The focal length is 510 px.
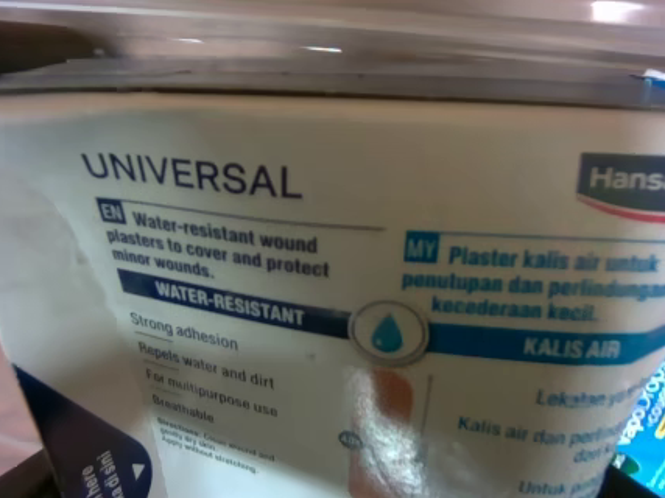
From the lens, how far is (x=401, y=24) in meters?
0.145

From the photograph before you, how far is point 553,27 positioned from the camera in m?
0.136

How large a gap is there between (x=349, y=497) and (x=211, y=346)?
2.9cm

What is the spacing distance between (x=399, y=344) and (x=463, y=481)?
0.022 metres

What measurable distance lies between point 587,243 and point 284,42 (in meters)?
0.126

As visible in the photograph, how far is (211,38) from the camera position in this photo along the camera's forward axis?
156 millimetres

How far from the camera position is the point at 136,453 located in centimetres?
7.2

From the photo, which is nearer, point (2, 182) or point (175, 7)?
point (2, 182)

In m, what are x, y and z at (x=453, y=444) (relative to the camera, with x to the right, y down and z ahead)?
(0.015, 0.024, 0.063)

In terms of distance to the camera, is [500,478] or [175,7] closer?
[500,478]

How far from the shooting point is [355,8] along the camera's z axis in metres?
0.146

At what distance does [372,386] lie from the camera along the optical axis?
62 mm

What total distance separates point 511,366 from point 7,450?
162 mm

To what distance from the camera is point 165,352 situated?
6.6cm

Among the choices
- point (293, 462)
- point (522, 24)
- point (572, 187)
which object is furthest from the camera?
point (522, 24)

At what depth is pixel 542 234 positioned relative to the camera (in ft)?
0.167

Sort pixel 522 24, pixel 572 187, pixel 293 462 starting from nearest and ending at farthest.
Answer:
pixel 572 187 → pixel 293 462 → pixel 522 24

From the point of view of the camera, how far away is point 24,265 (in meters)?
0.062

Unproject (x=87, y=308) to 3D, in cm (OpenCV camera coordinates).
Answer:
(-3.2, 0.8, 6.5)

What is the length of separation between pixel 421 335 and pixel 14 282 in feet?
0.167

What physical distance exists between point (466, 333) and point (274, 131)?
30 millimetres

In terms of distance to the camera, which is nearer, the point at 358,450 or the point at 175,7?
the point at 358,450

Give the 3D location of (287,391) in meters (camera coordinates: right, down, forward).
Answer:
(-0.006, 0.018, 0.065)
